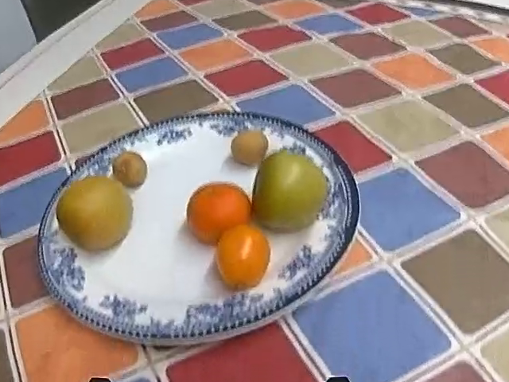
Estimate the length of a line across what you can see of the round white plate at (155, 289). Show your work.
True size ~ 21.6 cm
Edge pixels: (39, 264), (357, 191)
Size in the image = sqrt((357 - 39)**2 + (264 - 191)**2) = 326 px
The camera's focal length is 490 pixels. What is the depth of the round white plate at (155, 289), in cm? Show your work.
Distance from the camera = focal length * true size / size in the image = 490 * 21.6 / 326 = 32.5 cm
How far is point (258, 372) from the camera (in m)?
0.25
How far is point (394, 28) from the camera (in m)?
0.53
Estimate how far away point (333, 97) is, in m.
0.42
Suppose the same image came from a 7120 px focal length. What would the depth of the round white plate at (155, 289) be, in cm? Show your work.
Distance from the camera = focal length * true size / size in the image = 7120 * 21.6 / 326 = 471.8 cm
